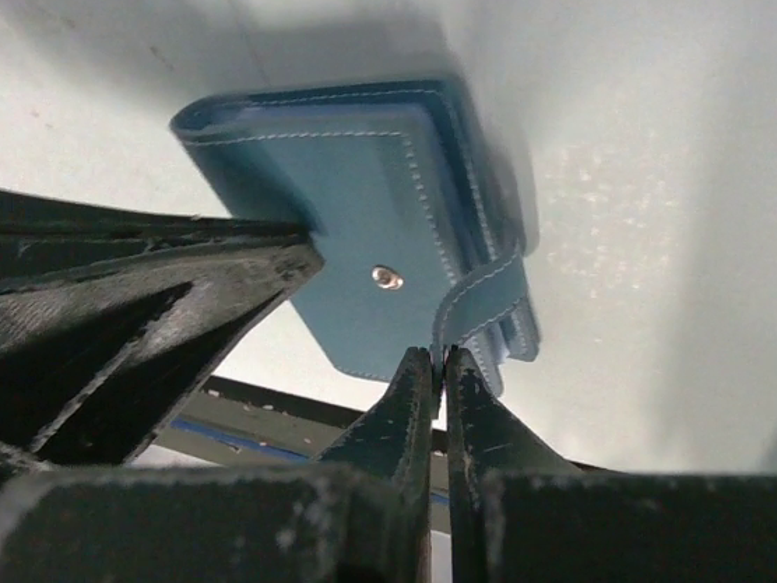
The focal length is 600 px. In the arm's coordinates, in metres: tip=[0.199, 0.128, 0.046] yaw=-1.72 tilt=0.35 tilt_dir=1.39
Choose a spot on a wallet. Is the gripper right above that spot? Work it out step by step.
Wallet: pixel (354, 161)
Spot straight below the gripper: (486, 254)
Error right in the picture: about -0.029 m
Error up in the picture: about 0.038 m
Picture right, in the arm's axes = (cos(yaw), sin(yaw)) = (cos(-1.72), sin(-1.72)) = (-0.149, -0.989)
Picture up, in the arm's axes = (-sin(yaw), cos(yaw)) = (0.989, -0.149)
Move = error right * picture right + error up * picture up = -0.029 * (-0.149, -0.989) + 0.038 * (0.989, -0.149) = (0.042, 0.023) m
Target = tip + move = (0.199, 0.128) + (0.042, 0.023) = (0.241, 0.151) m
Distance to move = sqrt(0.042^2 + 0.023^2) = 0.048 m
Lined up (within 0.02 m)? 0.048 >= 0.02, so no
